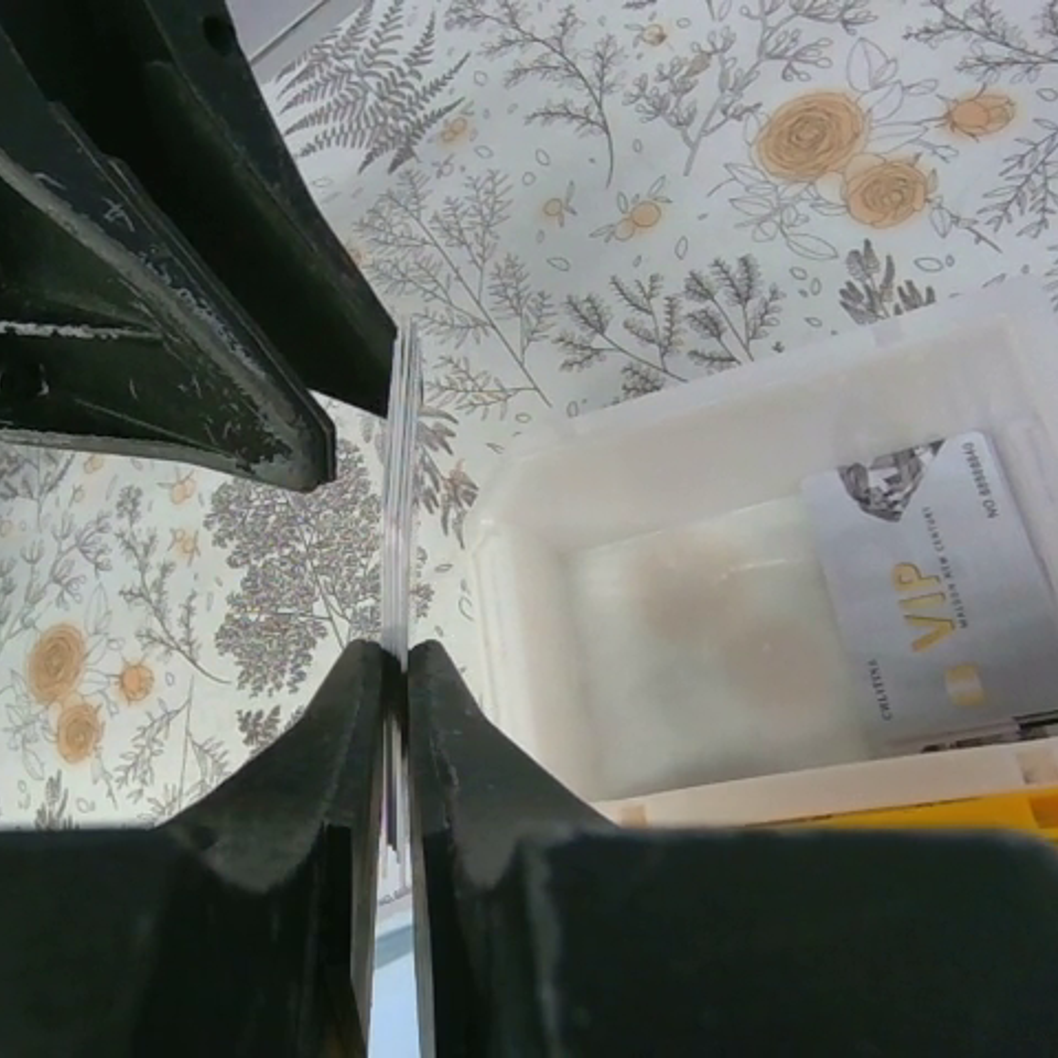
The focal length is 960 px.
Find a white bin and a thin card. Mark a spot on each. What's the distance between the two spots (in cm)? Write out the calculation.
White bin: at (668, 662), depth ~ 32.2 cm
Thin card: at (940, 589), depth ~ 27.8 cm
Offset across the image ~ 7.3 cm
Depth offset = 32.2 - 27.8 = 4.4 cm
Distance = sqrt(offset across the image**2 + depth offset**2) = sqrt(7.3**2 + 4.4**2) = 8.5 cm
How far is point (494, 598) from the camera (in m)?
0.32
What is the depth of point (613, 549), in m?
0.34
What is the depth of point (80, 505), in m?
0.50
